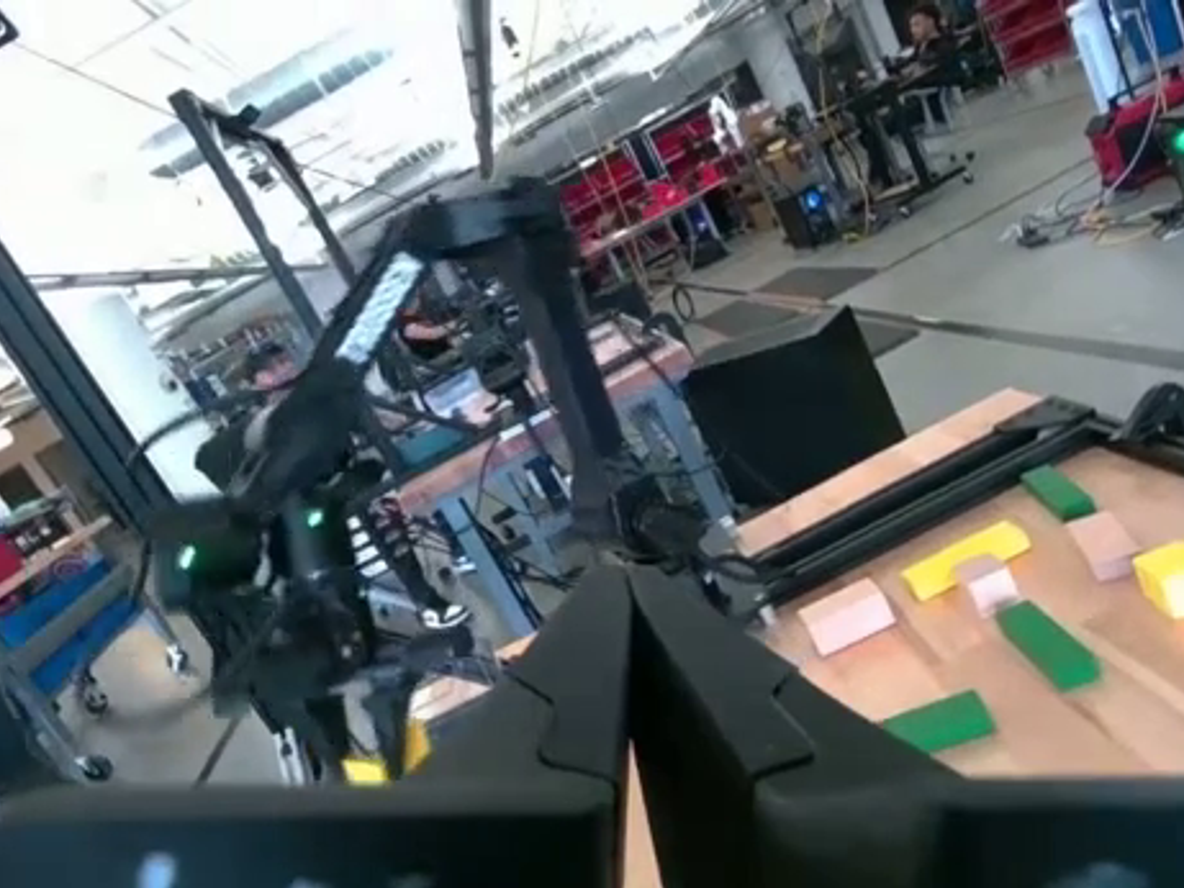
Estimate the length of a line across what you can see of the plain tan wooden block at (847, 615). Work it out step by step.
Real span ≈ 6.0 cm
Endpoints: (813, 633), (885, 597)
Apparent span = √((885 − 813)² + (633 − 597)²) = 80 px
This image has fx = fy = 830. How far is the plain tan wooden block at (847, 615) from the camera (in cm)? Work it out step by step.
Distance from the camera = focal length × real span ÷ apparent span = 830 × 6.0 ÷ 80 = 62.2 cm
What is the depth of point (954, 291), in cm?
399.5
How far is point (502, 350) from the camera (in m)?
2.036
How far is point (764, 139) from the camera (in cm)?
521.3
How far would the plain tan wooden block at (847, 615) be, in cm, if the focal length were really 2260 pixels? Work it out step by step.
Distance from the camera = focal length × real span ÷ apparent span = 2260 × 6.0 ÷ 80 = 169.5 cm
